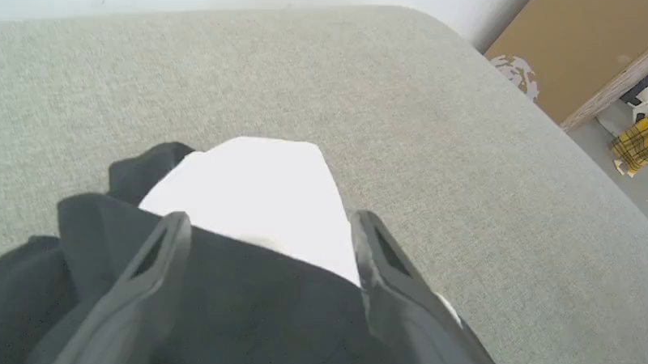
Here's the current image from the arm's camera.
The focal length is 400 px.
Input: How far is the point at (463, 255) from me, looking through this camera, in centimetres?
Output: 29.6 centimetres
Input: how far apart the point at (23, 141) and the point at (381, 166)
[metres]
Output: 0.237 metres
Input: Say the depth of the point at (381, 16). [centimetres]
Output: 50.0 centimetres
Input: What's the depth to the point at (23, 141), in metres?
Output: 0.209 metres
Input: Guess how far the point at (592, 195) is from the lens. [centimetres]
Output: 43.4 centimetres
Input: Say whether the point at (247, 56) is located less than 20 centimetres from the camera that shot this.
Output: no
